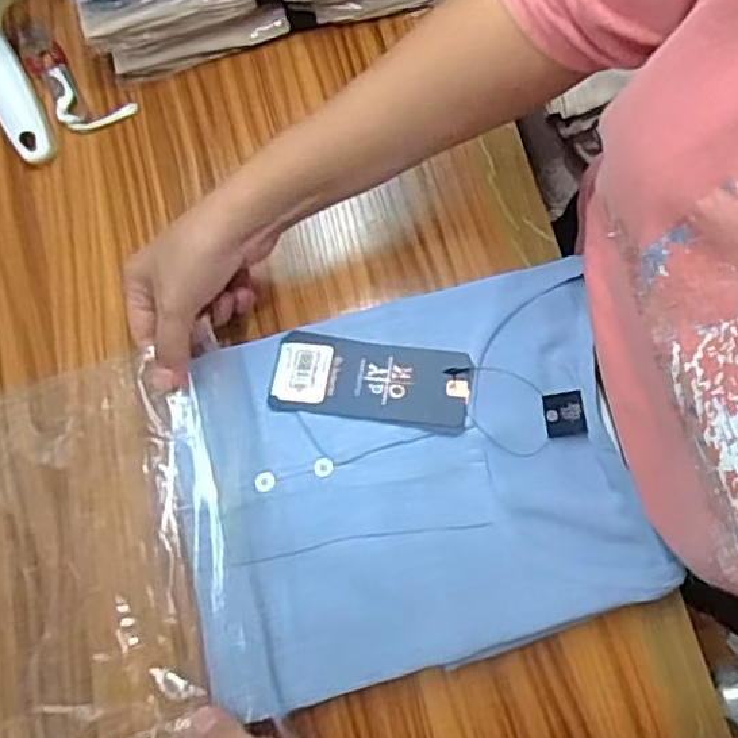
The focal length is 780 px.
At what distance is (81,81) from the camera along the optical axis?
59.2 cm

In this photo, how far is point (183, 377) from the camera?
0.491 meters

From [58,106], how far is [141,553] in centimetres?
32.8

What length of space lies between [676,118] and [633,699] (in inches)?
13.90

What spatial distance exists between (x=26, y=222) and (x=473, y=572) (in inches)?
15.29

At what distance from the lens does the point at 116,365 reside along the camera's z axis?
1.619ft

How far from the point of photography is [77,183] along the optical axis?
588 millimetres

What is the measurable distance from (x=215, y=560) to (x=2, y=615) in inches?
4.51

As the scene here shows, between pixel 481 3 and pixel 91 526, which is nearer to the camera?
pixel 481 3

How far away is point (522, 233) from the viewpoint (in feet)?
1.776

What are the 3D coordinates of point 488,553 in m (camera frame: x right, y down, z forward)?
(0.072, 0.103, 0.476)

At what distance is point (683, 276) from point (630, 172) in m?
0.045

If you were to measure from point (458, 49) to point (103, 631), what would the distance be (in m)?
0.365

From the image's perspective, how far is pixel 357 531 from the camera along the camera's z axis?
487 mm

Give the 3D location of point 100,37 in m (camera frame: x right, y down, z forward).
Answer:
(-0.185, -0.233, 0.545)

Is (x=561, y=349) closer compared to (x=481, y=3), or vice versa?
(x=481, y=3)

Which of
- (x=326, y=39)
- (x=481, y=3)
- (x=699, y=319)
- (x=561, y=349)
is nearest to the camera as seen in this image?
(x=699, y=319)

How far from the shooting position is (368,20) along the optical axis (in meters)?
0.580

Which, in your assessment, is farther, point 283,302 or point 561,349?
point 283,302

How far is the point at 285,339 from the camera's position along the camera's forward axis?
512mm

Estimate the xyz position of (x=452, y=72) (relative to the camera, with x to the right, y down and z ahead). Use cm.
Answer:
(4.3, -15.6, 38.7)

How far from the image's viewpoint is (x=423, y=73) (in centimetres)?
38.9

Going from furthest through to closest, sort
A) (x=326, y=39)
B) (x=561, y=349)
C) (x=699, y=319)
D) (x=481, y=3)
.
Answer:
(x=326, y=39)
(x=561, y=349)
(x=481, y=3)
(x=699, y=319)
